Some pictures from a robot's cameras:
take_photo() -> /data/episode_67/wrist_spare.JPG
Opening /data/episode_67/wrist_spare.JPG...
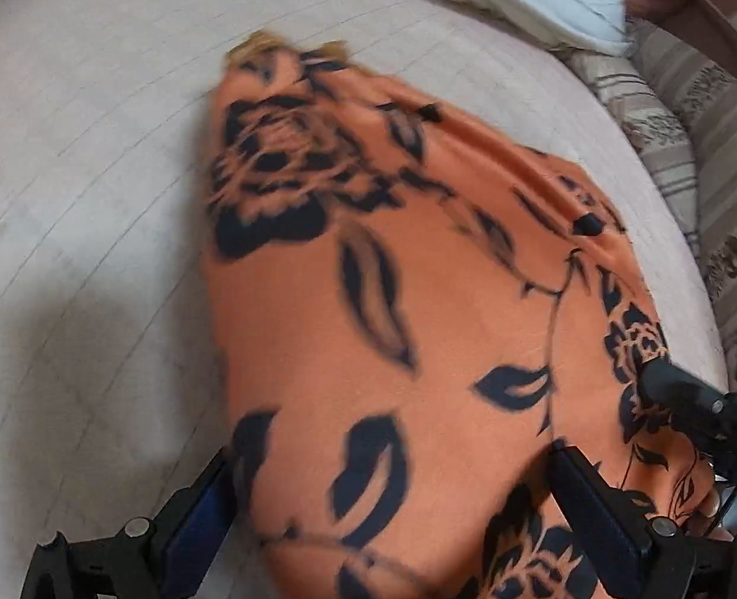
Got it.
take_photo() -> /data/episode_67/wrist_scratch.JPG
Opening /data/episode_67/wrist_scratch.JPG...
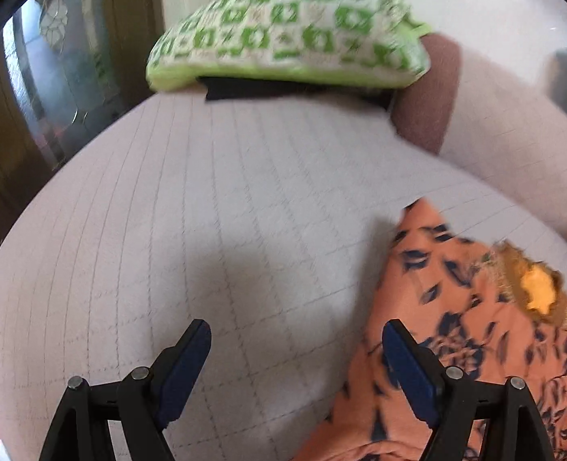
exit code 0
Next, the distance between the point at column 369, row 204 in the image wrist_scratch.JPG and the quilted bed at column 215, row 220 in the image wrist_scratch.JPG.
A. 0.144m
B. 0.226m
A
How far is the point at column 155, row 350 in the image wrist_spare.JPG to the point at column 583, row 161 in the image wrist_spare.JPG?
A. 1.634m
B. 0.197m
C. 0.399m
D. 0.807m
C
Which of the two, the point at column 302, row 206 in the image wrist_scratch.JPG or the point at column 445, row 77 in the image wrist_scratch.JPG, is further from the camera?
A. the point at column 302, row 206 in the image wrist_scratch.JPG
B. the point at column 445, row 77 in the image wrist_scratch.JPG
B
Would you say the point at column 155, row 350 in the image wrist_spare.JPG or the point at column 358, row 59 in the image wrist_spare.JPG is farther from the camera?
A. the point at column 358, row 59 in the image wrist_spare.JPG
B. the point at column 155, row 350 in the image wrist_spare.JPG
A
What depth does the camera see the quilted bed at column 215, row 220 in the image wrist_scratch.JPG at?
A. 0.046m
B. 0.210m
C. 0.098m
B
